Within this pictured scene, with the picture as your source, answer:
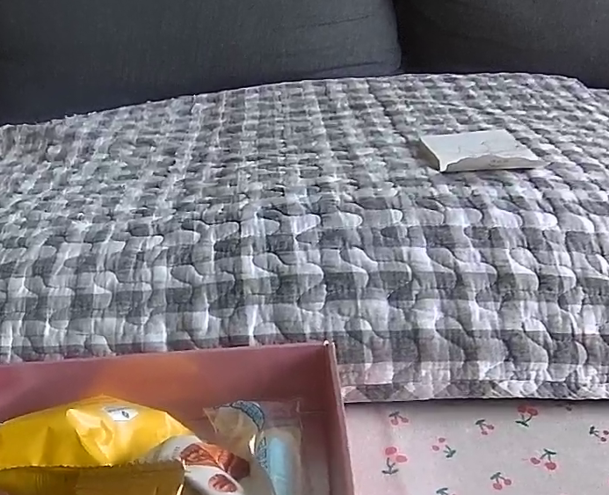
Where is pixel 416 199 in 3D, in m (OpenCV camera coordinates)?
(0.073, -0.033, 0.420)

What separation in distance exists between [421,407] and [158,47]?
0.601m

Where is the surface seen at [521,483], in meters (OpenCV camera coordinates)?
(0.114, 0.110, 0.301)

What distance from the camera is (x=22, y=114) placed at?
0.812 meters

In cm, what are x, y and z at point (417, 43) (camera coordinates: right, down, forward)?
(16.0, -27.5, 84.3)

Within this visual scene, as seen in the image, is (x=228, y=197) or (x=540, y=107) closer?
(x=228, y=197)

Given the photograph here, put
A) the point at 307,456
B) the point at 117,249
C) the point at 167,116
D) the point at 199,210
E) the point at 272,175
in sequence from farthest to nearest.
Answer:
the point at 167,116, the point at 272,175, the point at 199,210, the point at 117,249, the point at 307,456

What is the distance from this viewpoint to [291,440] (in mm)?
300

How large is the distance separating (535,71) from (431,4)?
15.5cm

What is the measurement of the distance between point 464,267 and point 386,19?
1.840 ft

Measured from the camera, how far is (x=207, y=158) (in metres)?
0.580

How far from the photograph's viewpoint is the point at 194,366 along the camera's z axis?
1.108 feet

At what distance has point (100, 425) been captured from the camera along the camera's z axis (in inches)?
10.18

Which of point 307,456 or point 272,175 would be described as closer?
point 307,456

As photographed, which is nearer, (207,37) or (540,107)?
(540,107)

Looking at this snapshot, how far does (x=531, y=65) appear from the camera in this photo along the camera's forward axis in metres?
0.798

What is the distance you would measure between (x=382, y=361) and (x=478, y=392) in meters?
0.055

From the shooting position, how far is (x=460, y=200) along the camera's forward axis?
41.4 cm

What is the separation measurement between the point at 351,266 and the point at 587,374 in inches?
5.92

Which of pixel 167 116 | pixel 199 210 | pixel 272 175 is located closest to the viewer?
pixel 199 210

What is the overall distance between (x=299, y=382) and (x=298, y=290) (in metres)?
0.056

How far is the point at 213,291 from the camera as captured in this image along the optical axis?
377 mm

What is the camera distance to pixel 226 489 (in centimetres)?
22.9
